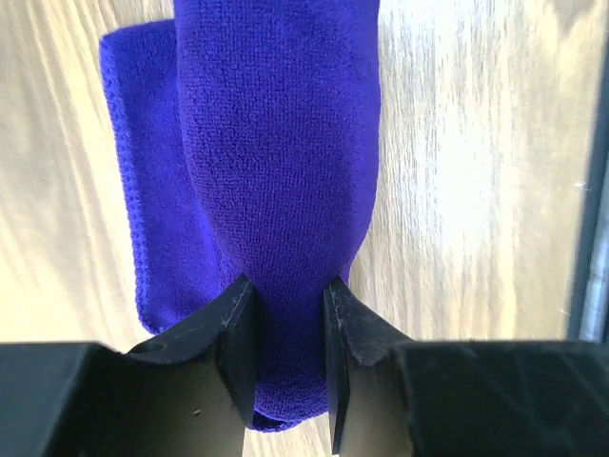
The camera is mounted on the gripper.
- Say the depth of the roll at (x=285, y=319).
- 11.7 cm
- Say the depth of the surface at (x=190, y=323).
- 9.0 cm
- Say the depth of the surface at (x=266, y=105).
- 10.5 cm
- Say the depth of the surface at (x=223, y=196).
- 11.1 cm
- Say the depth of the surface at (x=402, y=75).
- 15.0 cm
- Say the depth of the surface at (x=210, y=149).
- 10.9 cm
